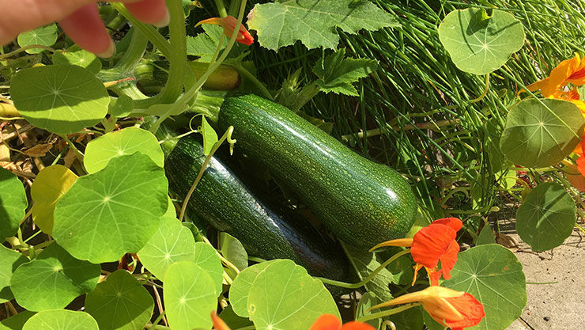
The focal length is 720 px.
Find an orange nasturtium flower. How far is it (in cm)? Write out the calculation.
Position in the image: (432, 248)
Edge pixels: (370, 250), (462, 225)
Span in pixels = √((462 − 370)² + (250 − 225)²) = 95 px
Physical span ≈ 7.0 cm
Depth = focal length × physical span ÷ span in pixels = 720 × 7.0 ÷ 95 = 53.1 cm
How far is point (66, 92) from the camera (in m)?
0.545
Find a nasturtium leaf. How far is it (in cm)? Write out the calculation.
Position in the image: (112, 210)
Edge pixels: (63, 247), (164, 170)
Span in pixels = √((164 − 63)² + (247 − 170)²) = 127 px
Physical span ≈ 9.0 cm
Depth = focal length × physical span ÷ span in pixels = 720 × 9.0 ÷ 127 = 51.0 cm
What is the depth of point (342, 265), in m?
0.702
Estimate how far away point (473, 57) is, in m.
0.644
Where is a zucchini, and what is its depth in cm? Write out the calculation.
Position in the image: (322, 172)
Edge pixels: (224, 102), (407, 230)
Span in pixels = √((407 − 224)² + (230 − 102)²) = 223 px
Physical span ≈ 21.1 cm
Depth = focal length × physical span ÷ span in pixels = 720 × 21.1 ÷ 223 = 68.1 cm
